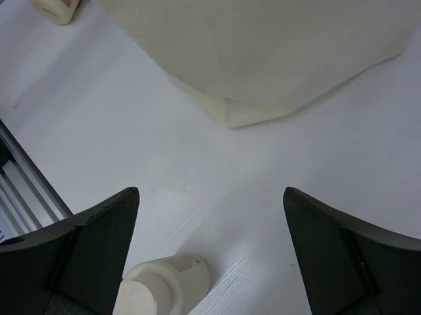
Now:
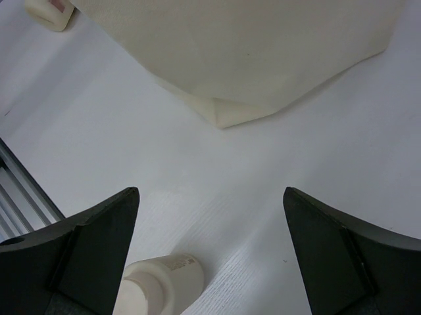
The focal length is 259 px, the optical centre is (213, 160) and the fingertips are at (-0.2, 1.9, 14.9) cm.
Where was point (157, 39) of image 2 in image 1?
[174, 38]
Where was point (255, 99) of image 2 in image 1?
[268, 101]
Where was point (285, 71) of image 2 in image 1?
[301, 74]
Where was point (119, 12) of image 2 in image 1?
[135, 10]
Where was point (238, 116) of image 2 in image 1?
[249, 117]
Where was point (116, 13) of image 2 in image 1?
[135, 11]
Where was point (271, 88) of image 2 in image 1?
[285, 91]
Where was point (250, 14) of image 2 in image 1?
[270, 15]
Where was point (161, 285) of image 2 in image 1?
[169, 286]
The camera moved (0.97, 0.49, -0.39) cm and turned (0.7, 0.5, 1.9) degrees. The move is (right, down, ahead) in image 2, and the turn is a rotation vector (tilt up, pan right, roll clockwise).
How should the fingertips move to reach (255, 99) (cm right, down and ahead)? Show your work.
In image 1: (268, 101)
Lens distortion: small
Without the rotation = (268, 101) rotated by (-0.7, -0.5, -1.9) degrees = (264, 103)
Shift in x = 264 - 255 = 9 px, too small to triangulate
Depth by eye ≈ 31.6 cm
Right of the camera = (x - centre x) · depth / focal length = (255 - 213) · 31.6 / 259 = 5.1 cm
Down from the camera = (y - centre y) · depth / focal length = (99 - 160) · 31.6 / 259 = -7.4 cm
From the fingertips = (right, down, depth) - fingertips = (5.1, -7.4, 31.6) - (-0.2, 1.9, 14.9) = (5.3, -9.3, 16.7) cm
If I closed now, would that point be between the fingertips? no
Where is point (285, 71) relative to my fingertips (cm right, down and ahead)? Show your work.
In image 1: (301, 74)
Lens distortion: small
Without the rotation = (301, 74) rotated by (-0.7, -0.5, -1.9) degrees = (295, 75)
Shift in x = 295 - 285 = 10 px
Pixels from centre = 295 - 213 = 82 px
Depth = (focal length · move right - pixels from centre · move ahead) / shift = (259 · 0.97 - 82 · (-0.39)) / 10 = (251.23 - (-31.98)) / 10 = 283.21 / 10 = 28.3 cm
Right of the camera ≈ 8.0 cm
Down from the camera ≈ -9.8 cm
From the fingertips = (right, down, depth) - fingertips = (8.0, -9.8, 28.3) - (-0.2, 1.9, 14.9) = (8.2, -11.7, 13.4) cm
If I closed now, would that point be between the fingertips? no
